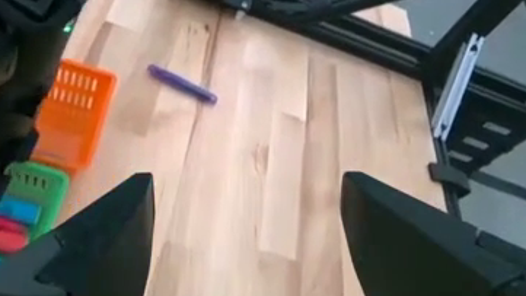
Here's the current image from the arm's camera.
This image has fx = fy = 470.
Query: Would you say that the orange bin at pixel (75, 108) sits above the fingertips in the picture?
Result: yes
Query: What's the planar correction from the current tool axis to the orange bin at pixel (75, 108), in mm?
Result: left 148, down 103
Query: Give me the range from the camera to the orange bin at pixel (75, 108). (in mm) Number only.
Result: 481
